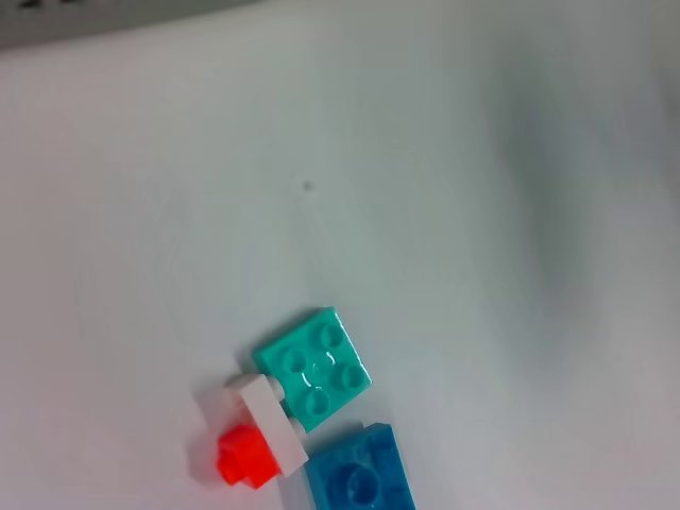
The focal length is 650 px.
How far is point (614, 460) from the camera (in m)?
0.289
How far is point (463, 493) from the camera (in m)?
0.246
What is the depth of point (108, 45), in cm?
20.2
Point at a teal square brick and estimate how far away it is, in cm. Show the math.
Location: (315, 368)
Opposite edges: (283, 388), (351, 341)
Size in pixels = sqrt((351 - 283)^2 + (388 - 341)^2) = 83 px
Real size ≈ 2.8 cm
Distance = focal length * real size / size in pixels = 650 * 2.8 / 83 = 21.9 cm
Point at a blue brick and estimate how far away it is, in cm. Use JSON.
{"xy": [362, 483], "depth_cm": 21.7}
